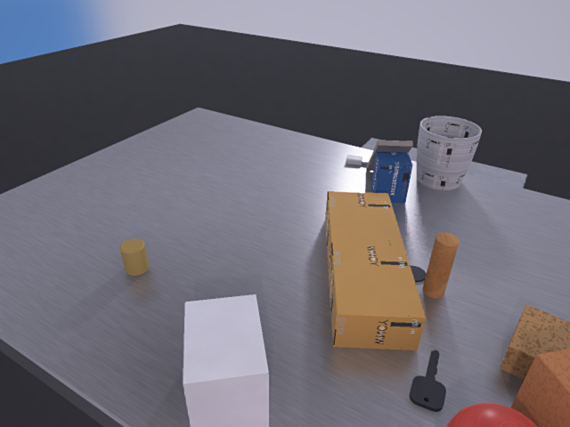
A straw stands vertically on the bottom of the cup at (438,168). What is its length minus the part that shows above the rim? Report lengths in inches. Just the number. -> 3
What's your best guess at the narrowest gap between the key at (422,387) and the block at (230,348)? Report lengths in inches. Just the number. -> 4
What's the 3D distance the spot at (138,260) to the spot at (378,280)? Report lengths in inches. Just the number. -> 10
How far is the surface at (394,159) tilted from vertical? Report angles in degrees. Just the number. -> 89
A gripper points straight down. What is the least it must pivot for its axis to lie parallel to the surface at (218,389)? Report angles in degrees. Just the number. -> 0
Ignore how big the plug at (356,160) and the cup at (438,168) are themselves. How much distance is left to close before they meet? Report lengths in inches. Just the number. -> 3
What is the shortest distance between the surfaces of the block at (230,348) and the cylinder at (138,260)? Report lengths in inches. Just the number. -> 5
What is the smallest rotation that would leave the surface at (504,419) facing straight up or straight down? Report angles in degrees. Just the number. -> 13
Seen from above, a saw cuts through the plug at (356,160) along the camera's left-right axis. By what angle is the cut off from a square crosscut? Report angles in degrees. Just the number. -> 77
